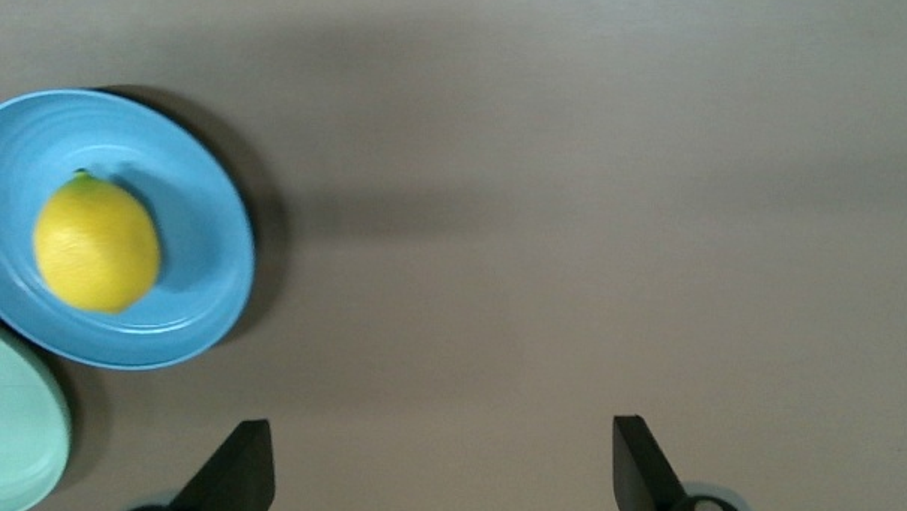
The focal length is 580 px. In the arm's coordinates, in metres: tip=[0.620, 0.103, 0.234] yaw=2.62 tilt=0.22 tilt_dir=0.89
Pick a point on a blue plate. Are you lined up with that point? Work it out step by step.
Blue plate: pixel (198, 212)
Where the gripper would land: (475, 187)
Gap right in the image ≈ -0.185 m
Gap up in the image ≈ -0.013 m
Image right, in the arm's axes = (cos(yaw), sin(yaw)) = (cos(2.62), sin(2.62)) = (-0.867, 0.498)
Image up, in the arm's axes = (-sin(yaw), cos(yaw)) = (-0.498, -0.867)
Move = gap right * image right + gap up * image up = -0.185 * (-0.867, 0.498) + (-0.013) * (-0.498, -0.867) = (0.167, -0.081) m
Goal = tip + move = (0.620, 0.103) + (0.167, -0.081) = (0.787, 0.022) m
Distance to move = sqrt(0.167^2 + (-0.081)^2) = 0.186 m
Lined up (within 0.02 m)? 0.186 >= 0.02, so no
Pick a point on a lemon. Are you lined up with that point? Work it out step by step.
Lemon: pixel (95, 243)
Where the gripper would land: (475, 187)
Gap right in the image ≈ -0.223 m
Gap up in the image ≈ -0.015 m
Image right, in the arm's axes = (cos(yaw), sin(yaw)) = (cos(2.62), sin(2.62)) = (-0.867, 0.498)
Image up, in the arm's axes = (-sin(yaw), cos(yaw)) = (-0.498, -0.867)
Move = gap right * image right + gap up * image up = -0.223 * (-0.867, 0.498) + (-0.015) * (-0.498, -0.867) = (0.201, -0.098) m
Goal = tip + move = (0.620, 0.103) + (0.201, -0.098) = (0.821, 0.005) m
Distance to move = sqrt(0.201^2 + (-0.098)^2) = 0.224 m
Lined up (within 0.02 m)? 0.224 >= 0.02, so no
